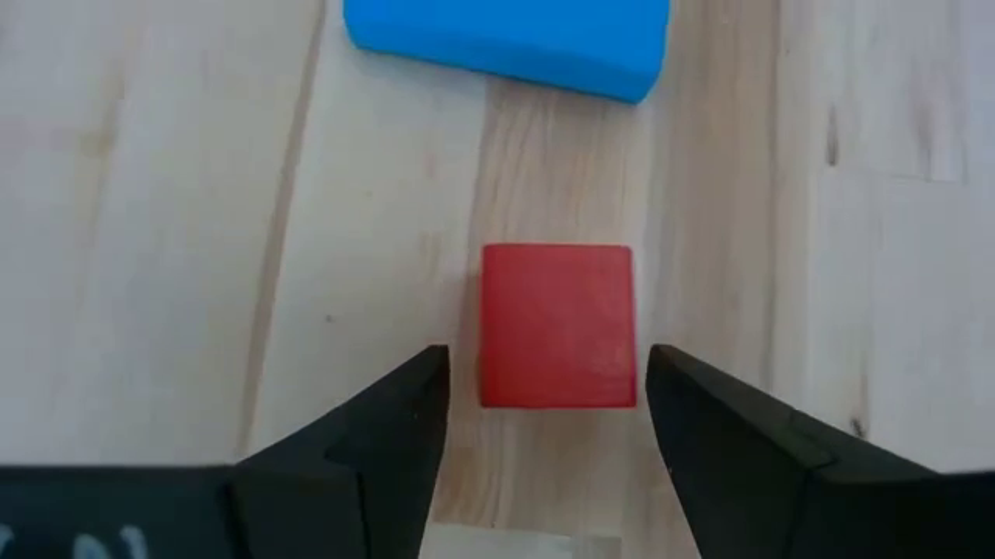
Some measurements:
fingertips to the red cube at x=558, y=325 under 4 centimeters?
yep
